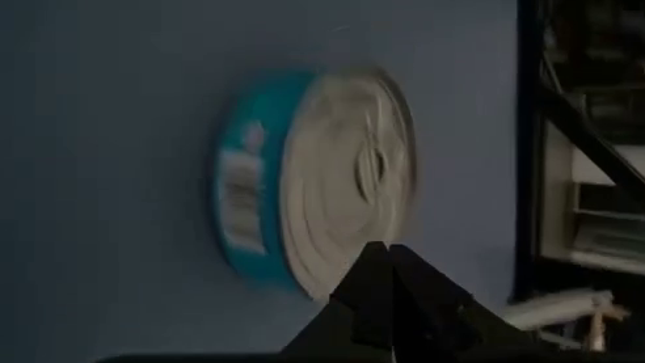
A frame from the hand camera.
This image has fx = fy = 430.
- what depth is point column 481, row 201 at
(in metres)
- Point column 481, row 201 sits about 0.371 metres away.
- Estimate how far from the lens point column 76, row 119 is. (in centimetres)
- Estimated at 10.7 centimetres.
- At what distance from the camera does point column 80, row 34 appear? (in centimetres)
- Looks like 10.6 centimetres.
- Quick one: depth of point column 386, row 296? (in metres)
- I'd say 0.073 metres.
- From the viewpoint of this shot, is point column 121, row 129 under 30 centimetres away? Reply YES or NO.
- YES
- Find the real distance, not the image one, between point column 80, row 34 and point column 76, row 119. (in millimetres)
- Approximately 20 millimetres.
